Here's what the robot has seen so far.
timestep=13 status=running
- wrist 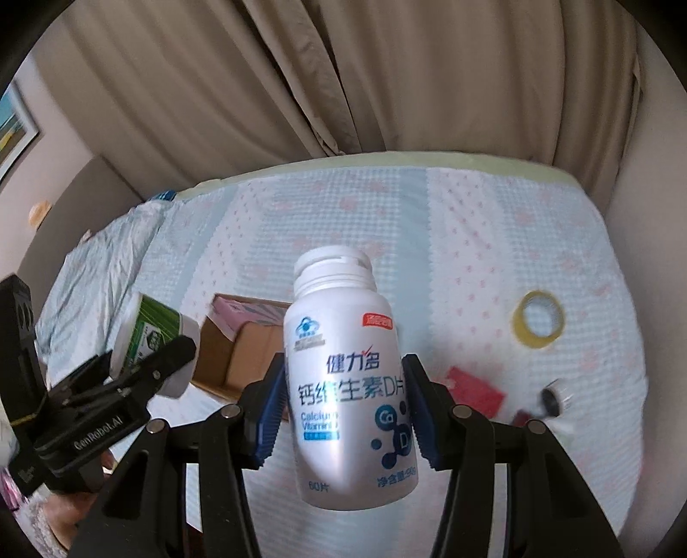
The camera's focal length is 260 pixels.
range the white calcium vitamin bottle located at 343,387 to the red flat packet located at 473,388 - 288 mm.
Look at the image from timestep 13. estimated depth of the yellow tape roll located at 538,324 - 339 mm.
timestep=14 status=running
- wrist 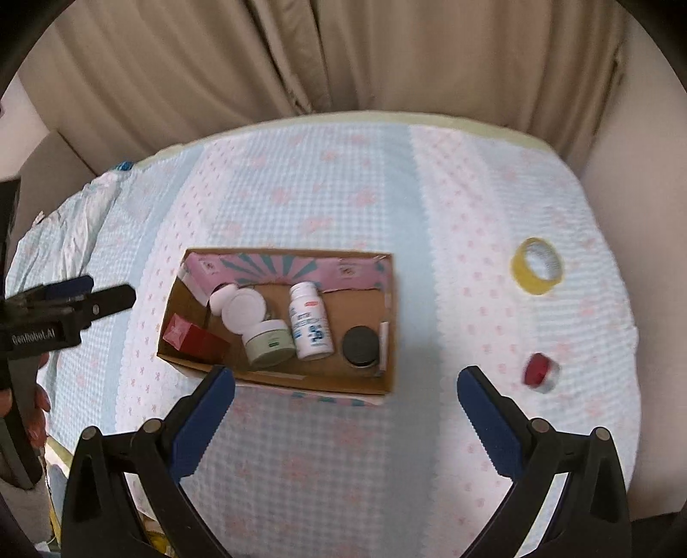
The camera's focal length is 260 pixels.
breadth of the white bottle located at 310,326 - 46 mm.
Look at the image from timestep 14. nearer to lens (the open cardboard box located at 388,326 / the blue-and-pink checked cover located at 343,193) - The open cardboard box.
